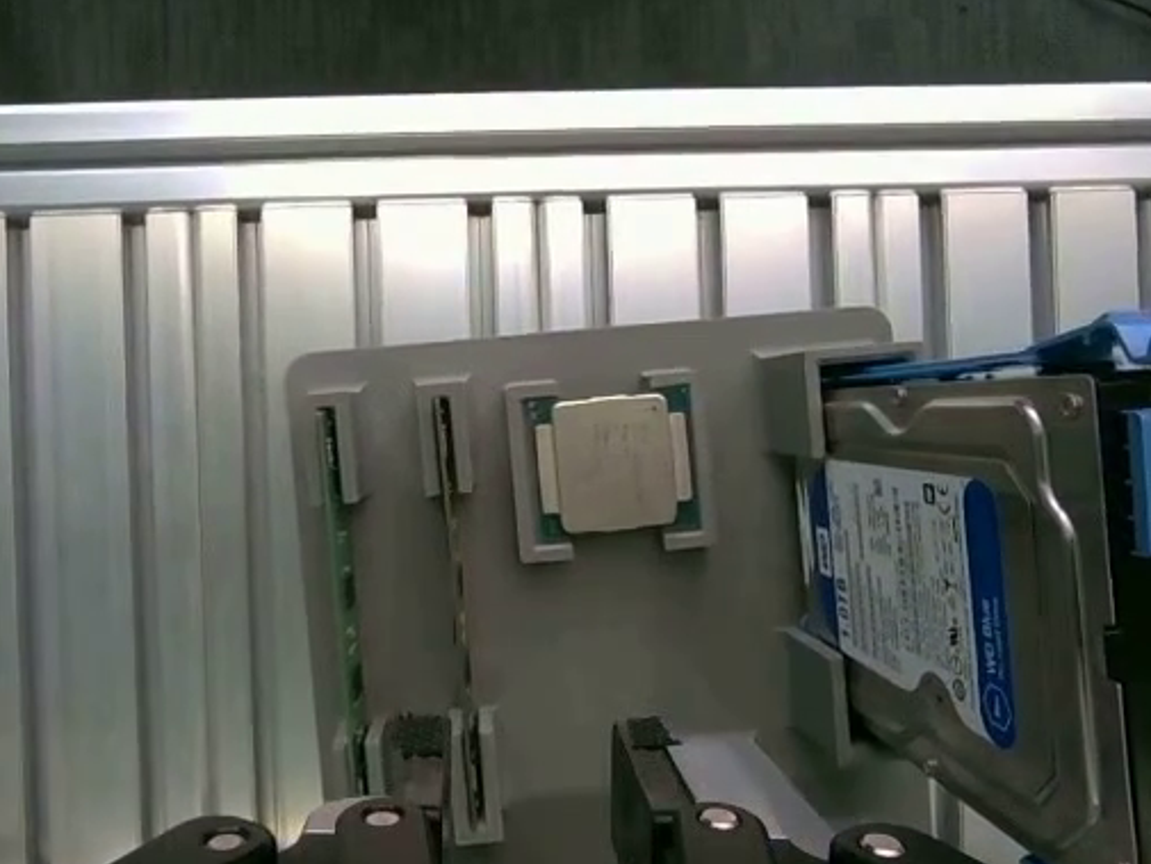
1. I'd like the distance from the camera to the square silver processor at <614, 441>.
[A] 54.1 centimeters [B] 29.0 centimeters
[B] 29.0 centimeters
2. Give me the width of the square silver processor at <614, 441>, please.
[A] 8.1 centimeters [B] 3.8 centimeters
[B] 3.8 centimeters
